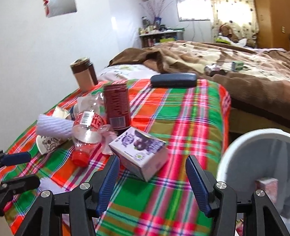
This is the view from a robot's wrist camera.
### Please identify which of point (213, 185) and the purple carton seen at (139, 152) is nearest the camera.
point (213, 185)

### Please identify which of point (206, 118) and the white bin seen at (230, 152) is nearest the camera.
the white bin seen at (230, 152)

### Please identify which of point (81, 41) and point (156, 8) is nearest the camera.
point (81, 41)

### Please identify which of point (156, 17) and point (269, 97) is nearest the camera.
point (269, 97)

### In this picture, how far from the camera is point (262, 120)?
46.0 centimetres

